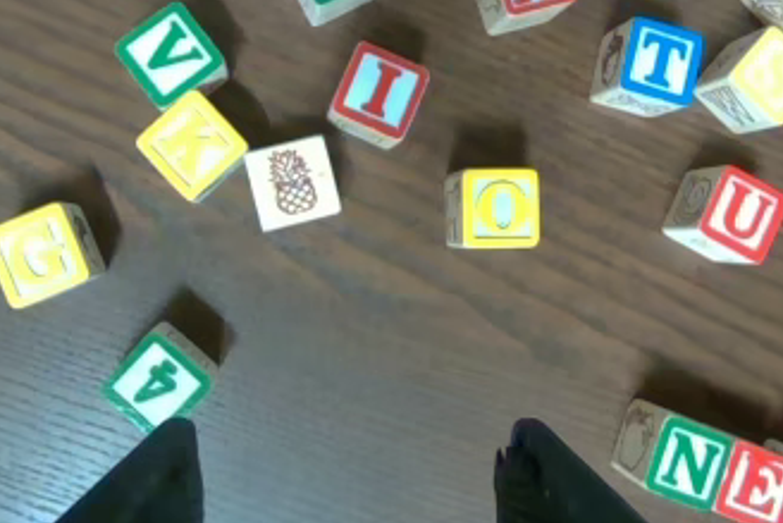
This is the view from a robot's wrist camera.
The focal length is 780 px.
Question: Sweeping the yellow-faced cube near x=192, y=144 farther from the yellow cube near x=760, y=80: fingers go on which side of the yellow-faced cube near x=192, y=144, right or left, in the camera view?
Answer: right

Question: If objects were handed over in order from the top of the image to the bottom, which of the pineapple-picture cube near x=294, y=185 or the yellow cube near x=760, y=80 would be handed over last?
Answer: the pineapple-picture cube

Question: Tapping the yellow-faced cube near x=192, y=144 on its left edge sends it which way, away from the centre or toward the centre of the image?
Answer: toward the centre

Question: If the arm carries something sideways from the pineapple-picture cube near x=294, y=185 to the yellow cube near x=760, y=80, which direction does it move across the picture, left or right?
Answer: right

